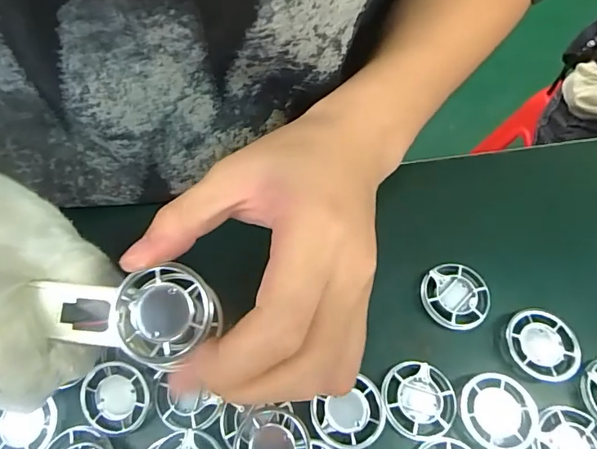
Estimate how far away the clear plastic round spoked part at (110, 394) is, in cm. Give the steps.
Opposite edges: (115, 361), (115, 435)
Real size ≈ 4.0 cm
Apparent size = 435 - 361 = 74 px
Focal length ≈ 460 px
Distance = focal length · real size / apparent size = 460 · 4.0 / 74 = 24.9 cm
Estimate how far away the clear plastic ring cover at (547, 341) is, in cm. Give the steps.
Opposite edges: (505, 345), (579, 345)
Real size ≈ 4.3 cm
Apparent size = 579 - 505 = 74 px
Distance = focal length · real size / apparent size = 460 · 4.3 / 74 = 26.7 cm
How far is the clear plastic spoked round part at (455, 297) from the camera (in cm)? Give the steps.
Opposite edges: (419, 296), (490, 296)
Real size ≈ 4.3 cm
Apparent size = 490 - 419 = 71 px
Distance = focal length · real size / apparent size = 460 · 4.3 / 71 = 27.9 cm
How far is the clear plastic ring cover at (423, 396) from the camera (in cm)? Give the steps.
Opposite edges: (419, 361), (420, 442)
Real size ≈ 4.4 cm
Apparent size = √((420 - 419)² + (442 - 361)²) = 81 px
Distance = focal length · real size / apparent size = 460 · 4.4 / 81 = 25.0 cm
